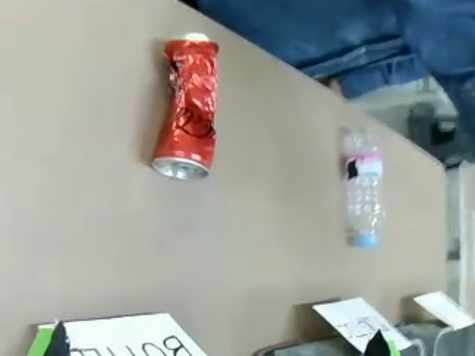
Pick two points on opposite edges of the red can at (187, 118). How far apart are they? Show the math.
True size ≈ 13.4 cm
Edges: (181, 177), (196, 34)
Size in pixels = sqrt((196 - 181)^2 + (177 - 34)^2) = 144 px
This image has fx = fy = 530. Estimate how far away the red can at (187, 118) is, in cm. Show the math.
Depth = focal length * true size / size in pixels = 530 * 13.4 / 144 = 49.3 cm
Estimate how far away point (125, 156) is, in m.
0.47
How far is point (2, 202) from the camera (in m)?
0.38
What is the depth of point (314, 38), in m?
0.62
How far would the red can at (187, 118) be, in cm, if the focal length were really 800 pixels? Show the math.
Depth = focal length * true size / size in pixels = 800 * 13.4 / 144 = 74.4 cm
